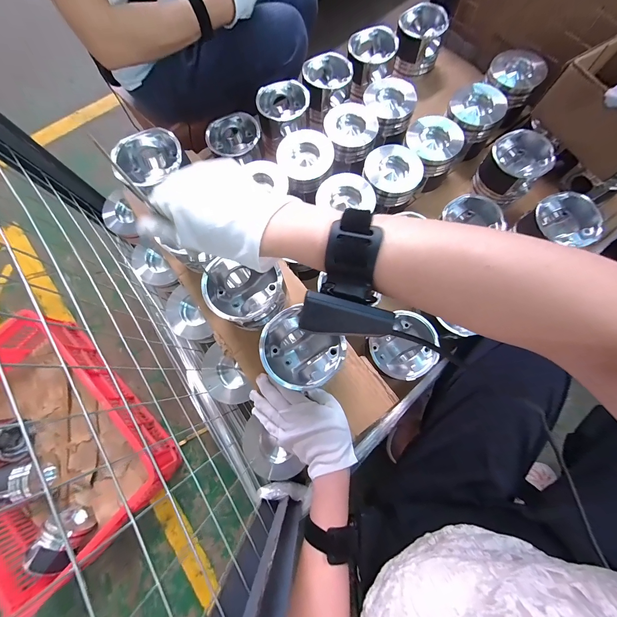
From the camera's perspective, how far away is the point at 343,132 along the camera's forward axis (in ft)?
1.92

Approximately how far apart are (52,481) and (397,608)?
987mm

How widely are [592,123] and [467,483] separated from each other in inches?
25.33

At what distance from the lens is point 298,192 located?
59.5 centimetres

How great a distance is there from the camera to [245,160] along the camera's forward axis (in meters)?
0.61

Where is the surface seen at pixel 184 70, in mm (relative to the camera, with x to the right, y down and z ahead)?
(-288, -552, 635)

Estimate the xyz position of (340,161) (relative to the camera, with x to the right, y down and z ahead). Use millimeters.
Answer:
(70, -324, 605)

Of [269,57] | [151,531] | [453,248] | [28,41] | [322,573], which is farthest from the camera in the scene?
[28,41]

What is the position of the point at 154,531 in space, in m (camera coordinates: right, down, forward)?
(-0.417, 0.604, 0.741)

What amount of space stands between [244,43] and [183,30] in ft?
0.58

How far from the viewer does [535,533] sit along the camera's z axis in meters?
0.36

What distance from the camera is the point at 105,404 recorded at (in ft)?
2.25

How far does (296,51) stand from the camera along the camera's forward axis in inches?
25.20

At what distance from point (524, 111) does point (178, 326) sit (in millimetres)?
923

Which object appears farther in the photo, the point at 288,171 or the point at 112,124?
the point at 112,124

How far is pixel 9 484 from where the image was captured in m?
0.70

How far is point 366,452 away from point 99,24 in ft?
2.82

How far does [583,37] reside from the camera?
1.869 feet

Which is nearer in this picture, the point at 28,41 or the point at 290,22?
the point at 290,22

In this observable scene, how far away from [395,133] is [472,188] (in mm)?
219

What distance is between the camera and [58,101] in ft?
4.04

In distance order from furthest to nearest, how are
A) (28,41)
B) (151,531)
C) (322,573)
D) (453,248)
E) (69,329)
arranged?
(28,41) → (69,329) → (151,531) → (322,573) → (453,248)

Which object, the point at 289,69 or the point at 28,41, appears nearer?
the point at 289,69
